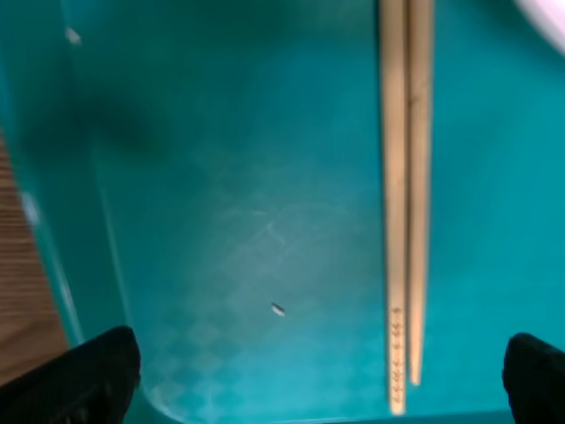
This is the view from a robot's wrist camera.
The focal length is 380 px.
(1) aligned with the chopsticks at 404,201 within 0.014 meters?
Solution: No.
